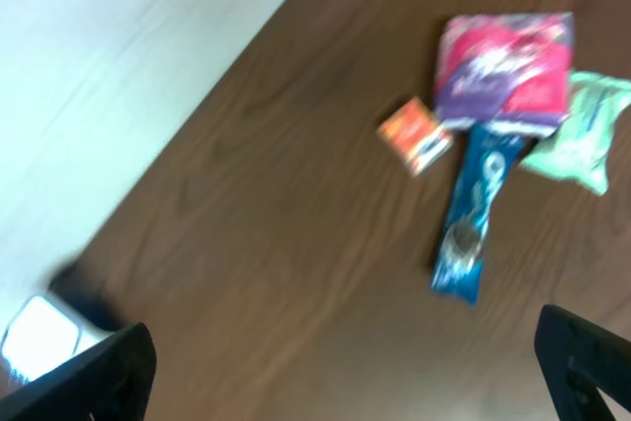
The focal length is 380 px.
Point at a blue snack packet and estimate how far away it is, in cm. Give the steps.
Position in the image: (494, 147)
Edges: (449, 294), (498, 134)
Apparent size = sqrt((498 - 449)^2 + (294 - 134)^2) = 167 px
Actual size ≈ 18.6 cm
Distance = focal length * actual size / apparent size = 380 * 18.6 / 167 = 42.3 cm
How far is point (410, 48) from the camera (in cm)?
50.1
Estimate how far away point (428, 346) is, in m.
0.429
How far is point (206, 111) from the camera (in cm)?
56.7
